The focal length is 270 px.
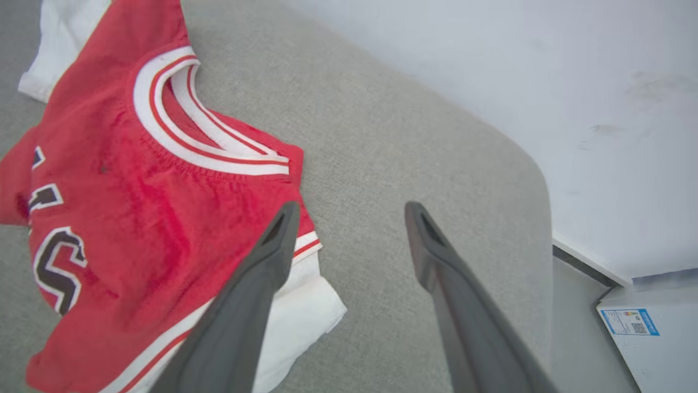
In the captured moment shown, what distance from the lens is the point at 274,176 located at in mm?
213

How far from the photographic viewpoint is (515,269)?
287 millimetres

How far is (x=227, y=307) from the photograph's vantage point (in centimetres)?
6.5

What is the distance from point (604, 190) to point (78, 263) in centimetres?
82.8

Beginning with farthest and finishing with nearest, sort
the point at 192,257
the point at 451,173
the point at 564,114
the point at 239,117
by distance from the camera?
the point at 564,114 → the point at 451,173 → the point at 239,117 → the point at 192,257

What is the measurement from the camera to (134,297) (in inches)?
5.75

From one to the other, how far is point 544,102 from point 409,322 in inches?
18.82

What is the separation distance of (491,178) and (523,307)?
0.497 ft

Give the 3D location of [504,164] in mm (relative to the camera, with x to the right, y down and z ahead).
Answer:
(213, -40, 359)

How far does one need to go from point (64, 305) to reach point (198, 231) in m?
0.07

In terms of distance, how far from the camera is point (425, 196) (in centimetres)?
28.2

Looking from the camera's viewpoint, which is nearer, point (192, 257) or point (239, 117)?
point (192, 257)

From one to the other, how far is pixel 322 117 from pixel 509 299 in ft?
0.89

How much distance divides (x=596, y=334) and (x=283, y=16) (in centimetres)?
107.6

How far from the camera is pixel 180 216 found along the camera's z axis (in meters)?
0.17

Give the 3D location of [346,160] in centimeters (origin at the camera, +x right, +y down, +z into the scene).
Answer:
(-0.2, -3.3, 26.7)

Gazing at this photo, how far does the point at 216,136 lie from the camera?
0.21 metres

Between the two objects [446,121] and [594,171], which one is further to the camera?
[594,171]

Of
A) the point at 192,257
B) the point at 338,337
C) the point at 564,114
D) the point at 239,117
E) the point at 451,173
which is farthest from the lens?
the point at 564,114

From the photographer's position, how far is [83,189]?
150 millimetres

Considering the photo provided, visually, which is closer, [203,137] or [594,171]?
[203,137]

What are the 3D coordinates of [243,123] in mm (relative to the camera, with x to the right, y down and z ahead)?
(-94, -64, 238)

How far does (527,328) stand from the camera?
0.26 m
